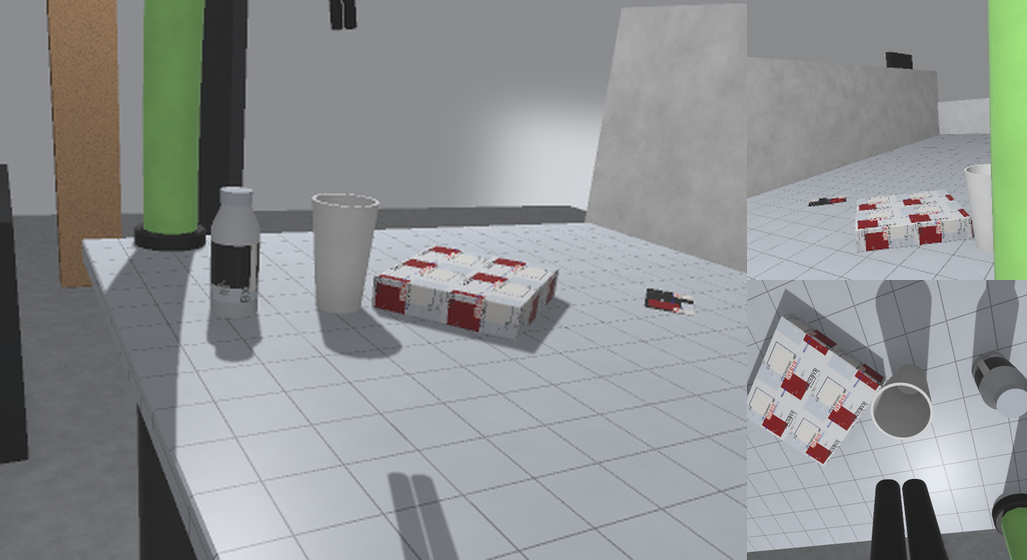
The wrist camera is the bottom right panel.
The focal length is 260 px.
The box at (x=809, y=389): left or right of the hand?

Left

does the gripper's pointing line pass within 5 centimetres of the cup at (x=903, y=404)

Yes

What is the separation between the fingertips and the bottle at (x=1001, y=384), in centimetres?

Roughly 19 centimetres

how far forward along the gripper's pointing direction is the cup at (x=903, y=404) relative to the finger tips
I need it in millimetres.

Roughly 242 millimetres

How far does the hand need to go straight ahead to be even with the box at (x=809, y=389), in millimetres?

Roughly 263 millimetres

